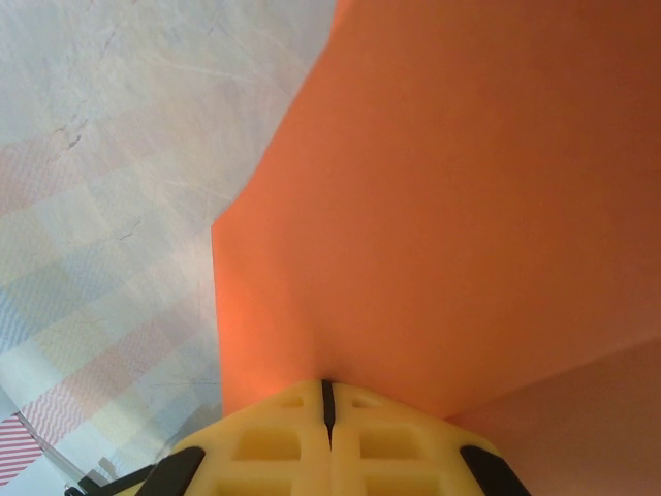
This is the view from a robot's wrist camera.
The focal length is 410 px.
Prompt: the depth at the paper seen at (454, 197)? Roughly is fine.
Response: 54mm

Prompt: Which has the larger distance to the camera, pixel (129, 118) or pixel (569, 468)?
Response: pixel (129, 118)

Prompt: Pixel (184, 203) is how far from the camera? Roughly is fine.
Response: 91mm

